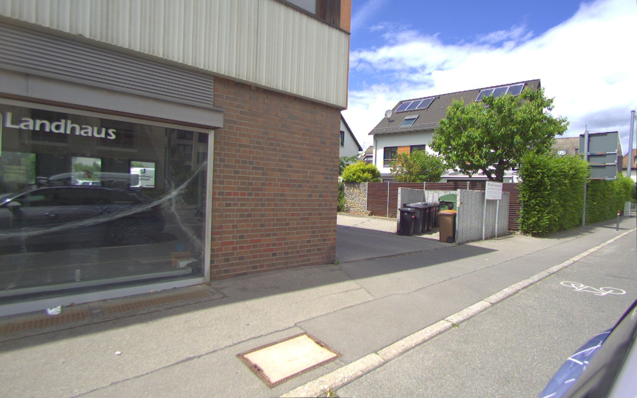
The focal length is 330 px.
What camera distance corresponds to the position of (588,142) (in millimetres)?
16596

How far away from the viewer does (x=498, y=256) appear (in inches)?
315

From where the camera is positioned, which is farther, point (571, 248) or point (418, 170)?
point (418, 170)

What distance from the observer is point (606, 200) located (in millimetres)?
19465

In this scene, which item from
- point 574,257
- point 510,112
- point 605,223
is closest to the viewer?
point 574,257

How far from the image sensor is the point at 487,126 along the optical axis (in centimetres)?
1376

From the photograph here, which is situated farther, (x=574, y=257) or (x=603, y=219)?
(x=603, y=219)

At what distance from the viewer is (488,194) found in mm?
10760

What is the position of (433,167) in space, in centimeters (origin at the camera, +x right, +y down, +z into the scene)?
(806, -179, 2227)

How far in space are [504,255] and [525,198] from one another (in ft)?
17.5

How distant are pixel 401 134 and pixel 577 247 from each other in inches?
809

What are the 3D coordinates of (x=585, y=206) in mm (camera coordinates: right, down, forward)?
(13557, 528, 16470)

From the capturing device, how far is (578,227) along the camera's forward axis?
49.6ft

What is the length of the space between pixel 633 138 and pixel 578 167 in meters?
23.5

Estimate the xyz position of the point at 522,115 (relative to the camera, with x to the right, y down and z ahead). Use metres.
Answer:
(7.82, -2.88, 12.38)

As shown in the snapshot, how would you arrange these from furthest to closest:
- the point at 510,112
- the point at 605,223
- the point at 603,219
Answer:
the point at 603,219, the point at 605,223, the point at 510,112

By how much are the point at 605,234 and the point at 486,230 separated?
6271 millimetres

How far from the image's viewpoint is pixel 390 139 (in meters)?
29.9

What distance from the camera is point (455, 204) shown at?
1096cm

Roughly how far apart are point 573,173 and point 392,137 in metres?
16.9

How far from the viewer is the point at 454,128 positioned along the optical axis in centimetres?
1470

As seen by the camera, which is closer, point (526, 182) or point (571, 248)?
point (571, 248)

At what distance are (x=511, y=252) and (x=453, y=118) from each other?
7700 mm
